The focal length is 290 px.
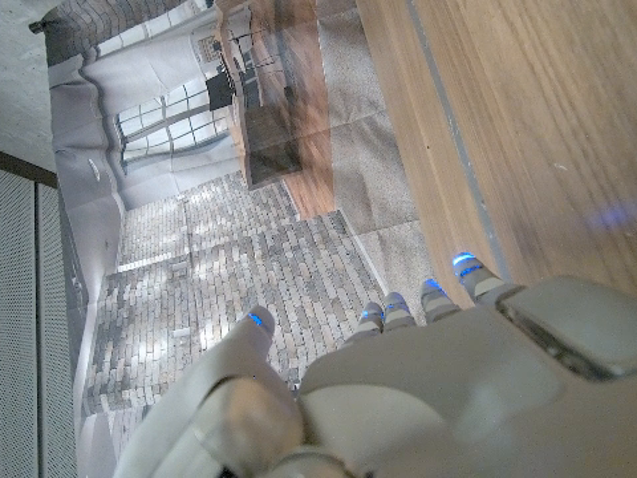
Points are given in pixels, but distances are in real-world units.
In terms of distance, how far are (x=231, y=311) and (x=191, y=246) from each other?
163 mm

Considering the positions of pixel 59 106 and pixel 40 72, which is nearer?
pixel 59 106

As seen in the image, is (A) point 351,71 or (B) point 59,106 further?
(B) point 59,106

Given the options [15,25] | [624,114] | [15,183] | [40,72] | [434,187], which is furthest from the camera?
[15,183]

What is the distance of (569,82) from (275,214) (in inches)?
20.43

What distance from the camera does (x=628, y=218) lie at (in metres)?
0.112

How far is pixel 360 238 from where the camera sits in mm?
558

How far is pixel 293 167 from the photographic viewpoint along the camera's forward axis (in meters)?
0.612

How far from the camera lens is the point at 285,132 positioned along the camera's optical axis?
637 millimetres

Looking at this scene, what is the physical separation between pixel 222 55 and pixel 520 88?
2.272 ft

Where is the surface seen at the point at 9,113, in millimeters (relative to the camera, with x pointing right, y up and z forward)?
(-1167, 433, 1146)

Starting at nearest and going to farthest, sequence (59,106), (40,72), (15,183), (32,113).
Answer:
(59,106) < (40,72) < (32,113) < (15,183)

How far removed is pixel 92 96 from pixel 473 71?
0.917 m

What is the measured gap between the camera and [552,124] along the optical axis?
141mm

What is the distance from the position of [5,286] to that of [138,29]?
112.8 cm

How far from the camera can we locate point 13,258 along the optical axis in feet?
4.087

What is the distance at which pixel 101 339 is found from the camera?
0.660 metres

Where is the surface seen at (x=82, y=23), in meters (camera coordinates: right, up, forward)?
(-0.624, 0.523, 0.811)

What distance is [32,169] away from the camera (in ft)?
4.671

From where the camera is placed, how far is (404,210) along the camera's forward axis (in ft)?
1.784

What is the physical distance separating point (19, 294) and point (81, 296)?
2.868ft

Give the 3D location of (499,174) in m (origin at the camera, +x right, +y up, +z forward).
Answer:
(0.123, 0.040, 0.201)

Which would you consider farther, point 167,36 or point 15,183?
point 15,183
